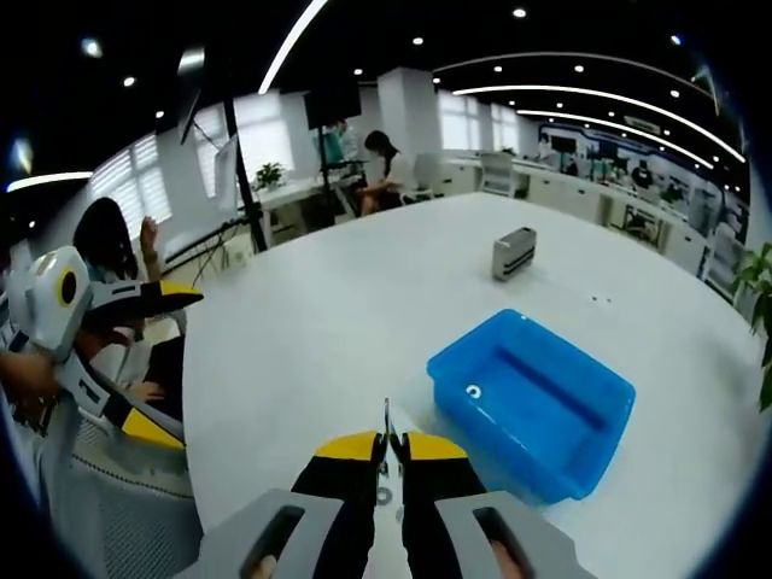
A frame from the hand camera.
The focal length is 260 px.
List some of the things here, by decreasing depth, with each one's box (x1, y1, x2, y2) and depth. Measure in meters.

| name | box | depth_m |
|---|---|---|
| computer monitor | [550, 135, 577, 154] | 3.370 |
| green potted plant | [256, 163, 283, 189] | 2.477 |
| office chair | [480, 153, 516, 198] | 2.372 |
| office chair | [400, 153, 444, 205] | 2.155 |
| white desk | [253, 175, 359, 248] | 1.910 |
| computer monitor | [304, 82, 362, 130] | 1.330 |
| gray metal box | [492, 228, 537, 281] | 0.363 |
| blue plastic bin | [427, 310, 636, 503] | 0.189 |

